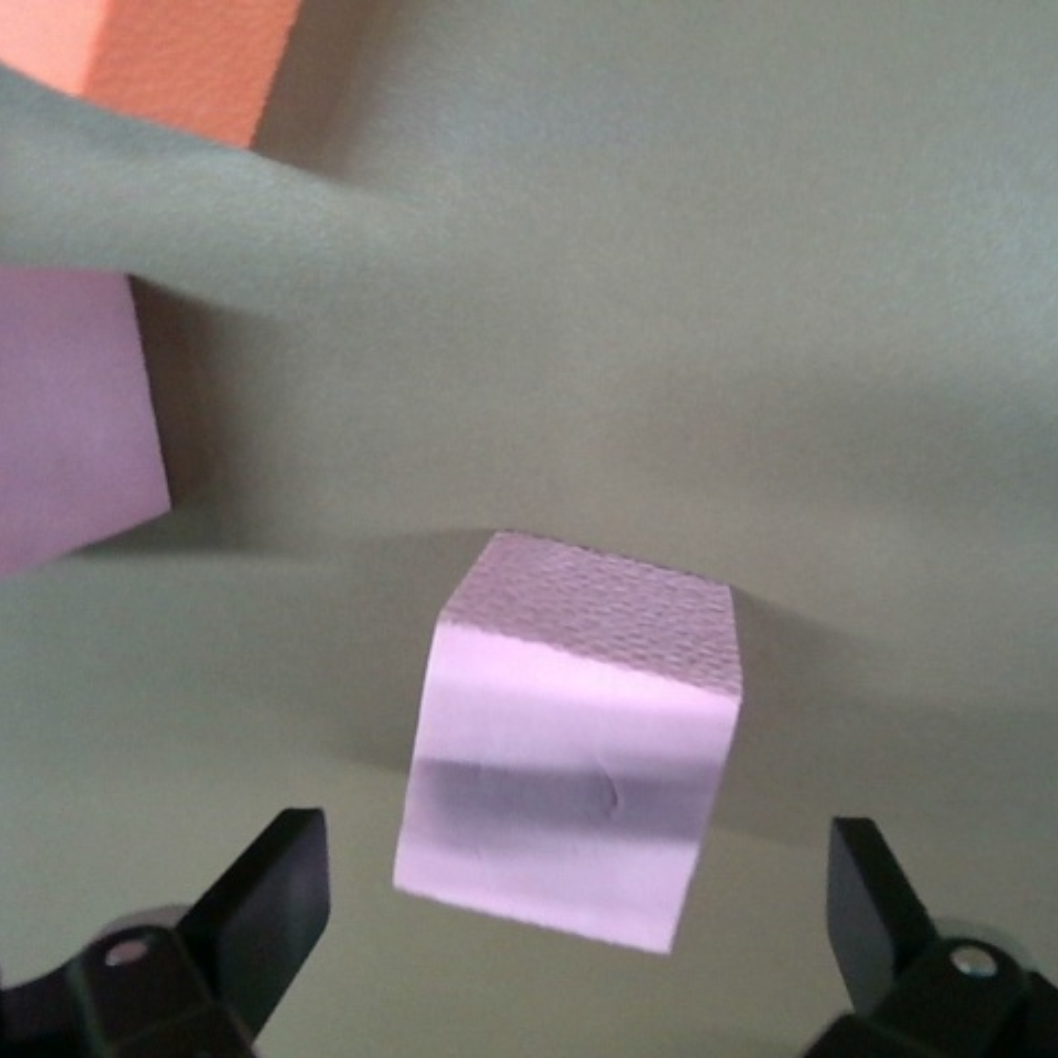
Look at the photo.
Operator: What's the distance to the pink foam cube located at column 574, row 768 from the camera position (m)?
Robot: 0.163 meters
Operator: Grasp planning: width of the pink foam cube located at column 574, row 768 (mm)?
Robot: 59 millimeters
